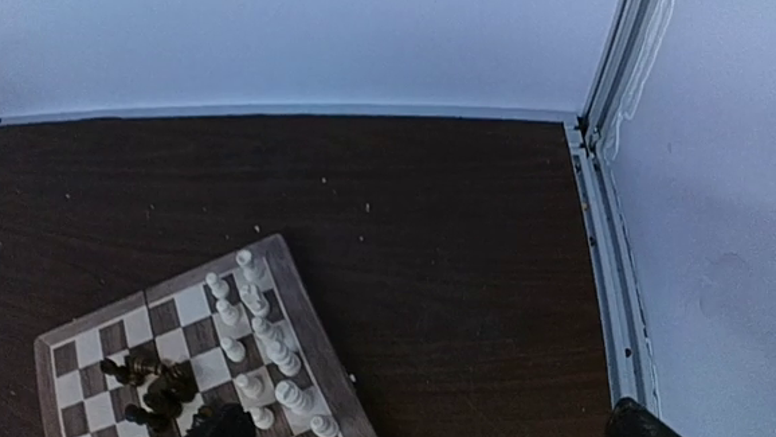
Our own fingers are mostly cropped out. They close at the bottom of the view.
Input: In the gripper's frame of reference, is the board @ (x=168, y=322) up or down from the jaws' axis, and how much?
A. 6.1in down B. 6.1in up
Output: A
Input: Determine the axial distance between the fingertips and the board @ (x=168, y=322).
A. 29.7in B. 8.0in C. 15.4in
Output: B
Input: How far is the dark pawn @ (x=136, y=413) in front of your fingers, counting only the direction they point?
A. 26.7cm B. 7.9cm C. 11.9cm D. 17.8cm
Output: C
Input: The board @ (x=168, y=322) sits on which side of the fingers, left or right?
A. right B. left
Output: B
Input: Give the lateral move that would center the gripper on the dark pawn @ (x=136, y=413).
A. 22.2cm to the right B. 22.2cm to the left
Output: B
